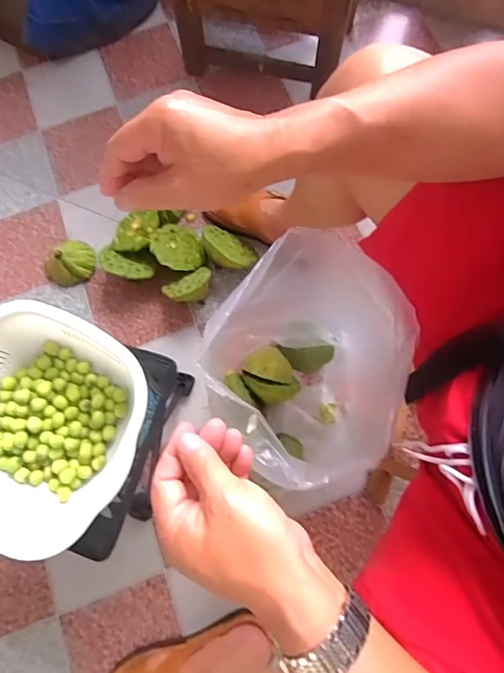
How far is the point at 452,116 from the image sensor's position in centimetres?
29.0

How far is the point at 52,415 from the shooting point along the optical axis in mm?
580

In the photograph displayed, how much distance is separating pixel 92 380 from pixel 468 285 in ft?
1.587

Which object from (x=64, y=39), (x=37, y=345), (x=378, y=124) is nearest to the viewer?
(x=378, y=124)

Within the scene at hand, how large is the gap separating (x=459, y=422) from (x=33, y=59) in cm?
119.9

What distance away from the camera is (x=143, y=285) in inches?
33.41

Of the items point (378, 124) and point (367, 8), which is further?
point (367, 8)

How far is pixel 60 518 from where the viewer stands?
544 mm

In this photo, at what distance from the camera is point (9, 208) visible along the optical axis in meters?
0.878

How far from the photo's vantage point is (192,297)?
770 mm

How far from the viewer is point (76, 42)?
930 mm

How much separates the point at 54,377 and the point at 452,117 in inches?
21.95

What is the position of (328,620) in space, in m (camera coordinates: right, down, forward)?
(0.045, 0.166, 0.269)

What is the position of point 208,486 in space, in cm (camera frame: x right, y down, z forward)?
(-3.0, 10.0, 29.5)

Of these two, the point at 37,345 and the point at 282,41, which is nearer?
the point at 37,345

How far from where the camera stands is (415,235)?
42.0 cm

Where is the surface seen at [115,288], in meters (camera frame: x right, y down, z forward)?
(-0.278, -0.099, 0.838)

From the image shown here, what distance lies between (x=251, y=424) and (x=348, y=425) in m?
0.379

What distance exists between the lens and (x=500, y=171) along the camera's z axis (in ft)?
1.097

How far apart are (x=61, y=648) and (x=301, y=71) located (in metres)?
1.163

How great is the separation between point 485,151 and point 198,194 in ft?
0.713

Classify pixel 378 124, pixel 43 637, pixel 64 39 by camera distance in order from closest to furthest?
1. pixel 378 124
2. pixel 43 637
3. pixel 64 39

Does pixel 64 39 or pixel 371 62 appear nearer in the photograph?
pixel 371 62
